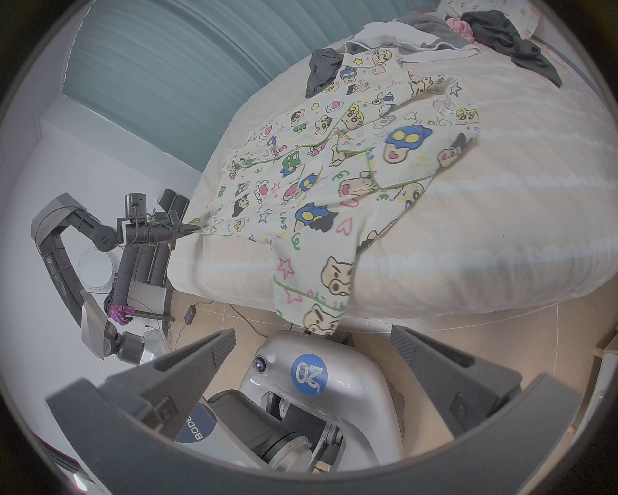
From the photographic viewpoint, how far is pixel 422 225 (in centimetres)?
14.2

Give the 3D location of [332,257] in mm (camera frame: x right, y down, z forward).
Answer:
(25, 11, 176)

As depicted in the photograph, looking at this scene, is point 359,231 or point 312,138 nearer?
point 359,231

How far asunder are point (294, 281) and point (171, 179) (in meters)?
2.526

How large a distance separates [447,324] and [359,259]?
0.618 meters

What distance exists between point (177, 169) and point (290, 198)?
8.262 feet

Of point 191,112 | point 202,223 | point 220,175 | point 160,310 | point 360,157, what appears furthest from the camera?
point 160,310

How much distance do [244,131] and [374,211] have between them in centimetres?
75.1

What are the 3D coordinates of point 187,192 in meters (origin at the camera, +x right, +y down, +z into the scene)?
(-1.656, -0.748, 1.916)

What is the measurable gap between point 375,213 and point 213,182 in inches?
25.29

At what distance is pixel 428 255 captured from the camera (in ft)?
0.433

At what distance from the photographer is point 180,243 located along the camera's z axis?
1.997 feet

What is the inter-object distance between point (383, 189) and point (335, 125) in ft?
0.537

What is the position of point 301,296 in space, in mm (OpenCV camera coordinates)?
(-8, 59, 194)

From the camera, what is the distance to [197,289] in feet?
1.463

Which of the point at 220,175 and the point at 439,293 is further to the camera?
the point at 220,175

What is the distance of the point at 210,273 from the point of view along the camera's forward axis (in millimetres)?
358

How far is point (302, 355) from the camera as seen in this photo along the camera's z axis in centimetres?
35.6

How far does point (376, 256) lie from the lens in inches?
6.30

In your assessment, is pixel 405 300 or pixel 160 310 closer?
pixel 405 300

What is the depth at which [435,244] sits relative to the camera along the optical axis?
0.428ft

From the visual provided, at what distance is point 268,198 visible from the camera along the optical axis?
0.295 metres

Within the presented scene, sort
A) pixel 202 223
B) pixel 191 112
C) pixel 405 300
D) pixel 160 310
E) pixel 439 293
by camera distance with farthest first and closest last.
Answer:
pixel 160 310
pixel 191 112
pixel 202 223
pixel 405 300
pixel 439 293
